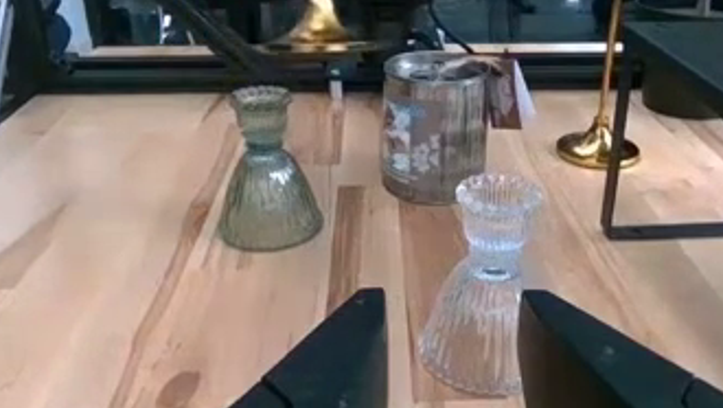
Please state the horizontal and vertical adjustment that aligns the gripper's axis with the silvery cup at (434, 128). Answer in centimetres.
The alignment correction needed for the silvery cup at (434, 128) in the gripper frame is 1.6 cm to the right and 7.2 cm down.
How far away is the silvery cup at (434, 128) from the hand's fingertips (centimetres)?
Measured at the fingertips, my distance to the silvery cup at (434, 128) is 38.2 cm.
